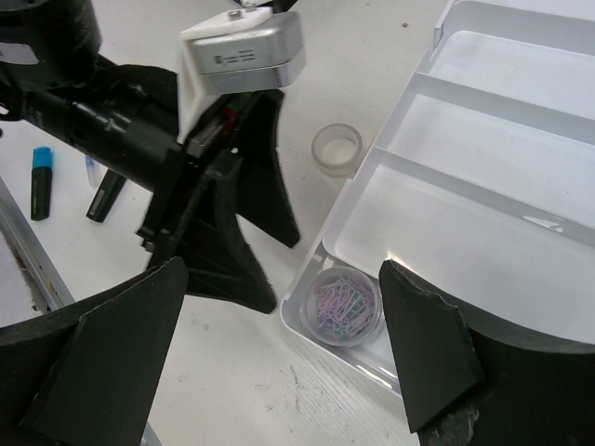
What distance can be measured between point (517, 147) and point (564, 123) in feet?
0.12

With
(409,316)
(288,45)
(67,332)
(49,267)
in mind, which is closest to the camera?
(67,332)

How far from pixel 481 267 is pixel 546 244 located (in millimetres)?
51

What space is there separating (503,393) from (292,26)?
140 mm

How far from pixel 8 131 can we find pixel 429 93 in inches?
24.54

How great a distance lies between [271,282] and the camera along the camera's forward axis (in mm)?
354

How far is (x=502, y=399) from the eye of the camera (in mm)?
63

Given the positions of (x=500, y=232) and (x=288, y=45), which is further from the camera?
(x=500, y=232)

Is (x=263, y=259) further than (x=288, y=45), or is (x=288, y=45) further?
(x=263, y=259)

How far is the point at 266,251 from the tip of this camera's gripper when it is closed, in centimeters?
21.7

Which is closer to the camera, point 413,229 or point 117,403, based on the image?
point 117,403

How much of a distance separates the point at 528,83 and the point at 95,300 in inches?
14.76

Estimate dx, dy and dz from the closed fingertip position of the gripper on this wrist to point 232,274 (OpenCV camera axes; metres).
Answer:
(-0.033, 0.011, 0.070)

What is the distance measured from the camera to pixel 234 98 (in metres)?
0.19

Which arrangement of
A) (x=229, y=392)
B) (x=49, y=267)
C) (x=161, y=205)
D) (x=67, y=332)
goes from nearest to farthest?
(x=67, y=332)
(x=161, y=205)
(x=229, y=392)
(x=49, y=267)

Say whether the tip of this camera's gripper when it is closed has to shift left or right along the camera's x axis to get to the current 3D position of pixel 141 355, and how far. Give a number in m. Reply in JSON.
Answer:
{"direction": "left", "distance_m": 0.041}

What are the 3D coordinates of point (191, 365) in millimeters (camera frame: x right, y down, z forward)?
(-105, 135, 358)

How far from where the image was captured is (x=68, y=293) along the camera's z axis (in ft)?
1.43

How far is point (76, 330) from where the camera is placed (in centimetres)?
7.9

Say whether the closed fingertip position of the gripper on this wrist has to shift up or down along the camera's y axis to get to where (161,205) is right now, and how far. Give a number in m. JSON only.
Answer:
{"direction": "up", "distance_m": 0.028}

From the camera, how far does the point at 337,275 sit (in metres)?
0.29

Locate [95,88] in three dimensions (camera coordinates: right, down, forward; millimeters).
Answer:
(-105, -73, 187)

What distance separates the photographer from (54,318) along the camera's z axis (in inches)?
3.39

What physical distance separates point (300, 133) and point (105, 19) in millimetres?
418

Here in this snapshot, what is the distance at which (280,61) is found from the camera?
143 millimetres

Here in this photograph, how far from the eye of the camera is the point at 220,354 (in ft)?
1.15

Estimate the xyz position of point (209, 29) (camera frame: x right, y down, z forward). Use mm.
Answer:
(-35, -78, 142)
